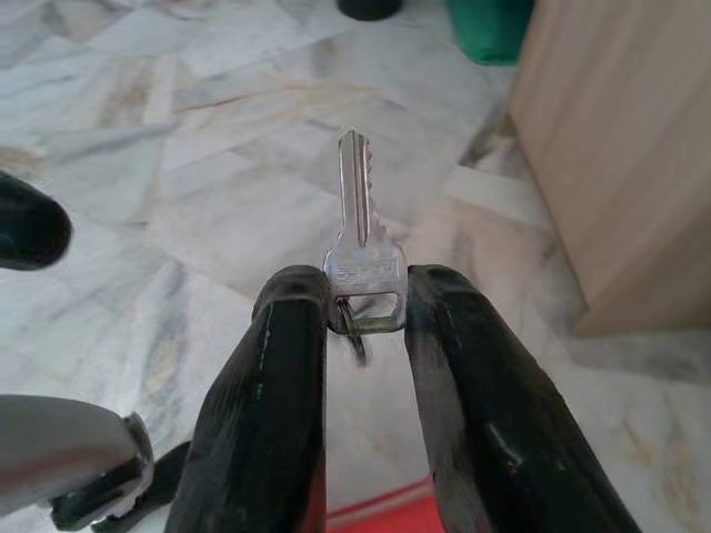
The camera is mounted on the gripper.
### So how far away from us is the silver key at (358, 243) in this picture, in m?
0.106

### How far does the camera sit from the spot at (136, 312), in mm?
906

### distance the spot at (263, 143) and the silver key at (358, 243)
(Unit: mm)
1107

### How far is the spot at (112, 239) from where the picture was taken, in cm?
100.6

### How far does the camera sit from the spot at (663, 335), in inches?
34.2

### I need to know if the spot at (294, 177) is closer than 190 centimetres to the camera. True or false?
true

